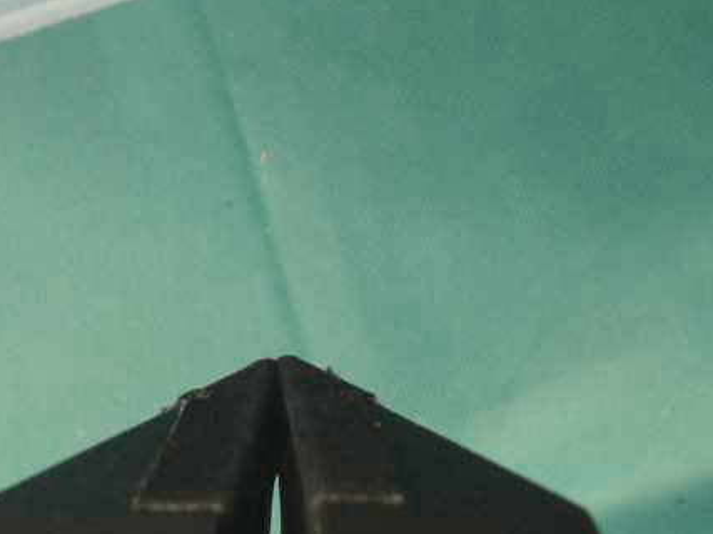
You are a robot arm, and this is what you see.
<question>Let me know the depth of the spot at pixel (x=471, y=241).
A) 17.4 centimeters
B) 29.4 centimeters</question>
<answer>B</answer>
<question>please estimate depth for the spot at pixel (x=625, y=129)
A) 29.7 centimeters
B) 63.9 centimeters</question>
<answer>A</answer>
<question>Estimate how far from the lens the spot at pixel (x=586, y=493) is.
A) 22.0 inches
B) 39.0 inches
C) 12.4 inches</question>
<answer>C</answer>
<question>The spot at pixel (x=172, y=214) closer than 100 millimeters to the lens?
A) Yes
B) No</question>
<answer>B</answer>
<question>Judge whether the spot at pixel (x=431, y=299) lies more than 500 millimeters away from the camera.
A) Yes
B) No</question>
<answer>B</answer>
